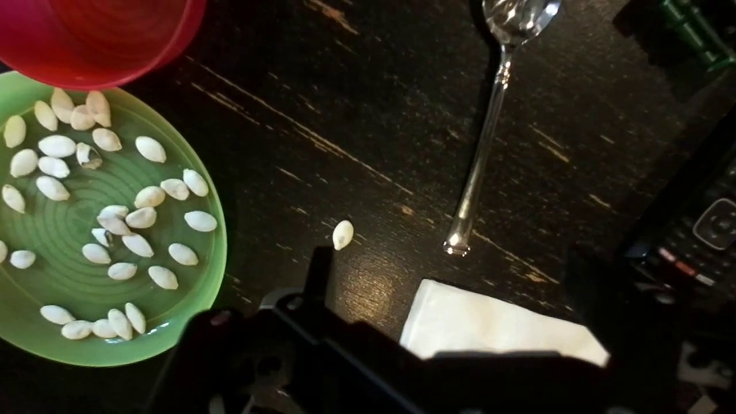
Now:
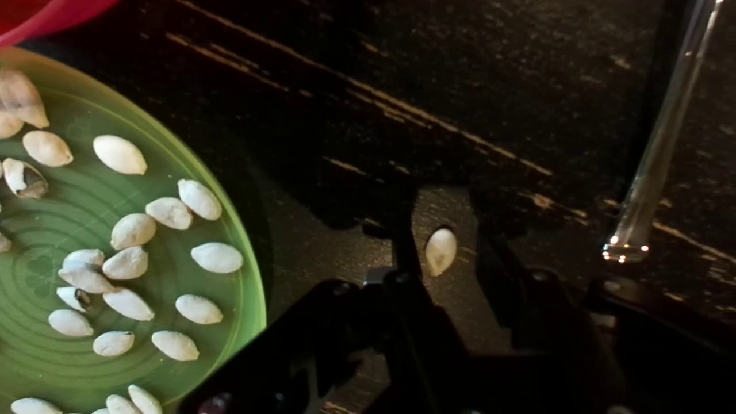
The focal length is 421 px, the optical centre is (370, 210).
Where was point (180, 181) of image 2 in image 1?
[185, 170]
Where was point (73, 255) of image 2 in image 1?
[108, 207]
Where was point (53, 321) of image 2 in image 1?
[85, 250]
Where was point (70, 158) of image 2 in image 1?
[120, 147]
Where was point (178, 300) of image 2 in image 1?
[170, 246]
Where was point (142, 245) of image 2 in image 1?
[154, 206]
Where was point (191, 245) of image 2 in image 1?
[185, 211]
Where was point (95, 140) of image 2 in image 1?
[137, 138]
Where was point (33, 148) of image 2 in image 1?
[98, 138]
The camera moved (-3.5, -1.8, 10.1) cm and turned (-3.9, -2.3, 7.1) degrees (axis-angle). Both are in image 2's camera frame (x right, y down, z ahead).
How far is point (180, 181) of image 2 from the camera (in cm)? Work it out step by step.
Same point in image 1: (185, 170)
Lens distortion: small
Without the rotation = (185, 170) rotated by (3.9, 2.3, -7.1) degrees = (198, 164)
Parallax in x = 198 - 180 = 18 px
Pixels from centre = 198 - 370 = -172 px
Depth = (focal length · move right - pixels from centre · move ahead) / parallax = (421 · (-3.5) - (-172) · 10.1) / 18 = (-1473.5 - (-1737.2)) / 18 = 263.7 / 18 = 14.6 cm
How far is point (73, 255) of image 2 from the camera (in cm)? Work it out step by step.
Same point in image 1: (108, 207)
Lens distortion: small
Without the rotation = (108, 207) rotated by (3.9, 2.3, -7.1) degrees = (131, 209)
Parallax in x = 131 - 73 = 58 px
Pixels from centre = 131 - 370 = -239 px
Depth = (focal length · move right - pixels from centre · move ahead) / parallax = (421 · (-3.5) - (-239) · 10.1) / 58 = (-1473.5 - (-2413.9)) / 58 = 940.4 / 58 = 16.2 cm
